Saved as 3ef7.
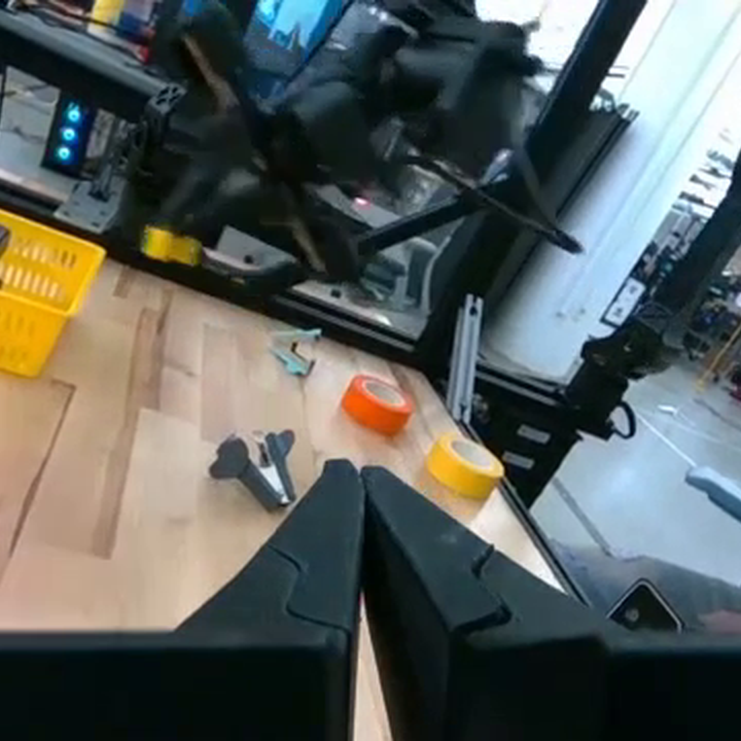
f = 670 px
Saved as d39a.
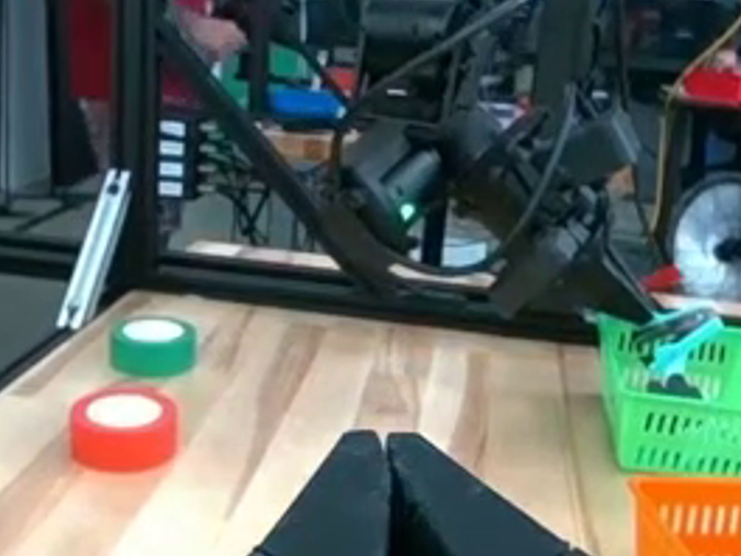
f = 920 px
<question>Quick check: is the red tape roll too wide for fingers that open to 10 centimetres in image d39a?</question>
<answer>no</answer>
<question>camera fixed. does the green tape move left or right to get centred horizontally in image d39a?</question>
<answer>right</answer>
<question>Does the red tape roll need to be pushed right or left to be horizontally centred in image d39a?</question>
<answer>right</answer>
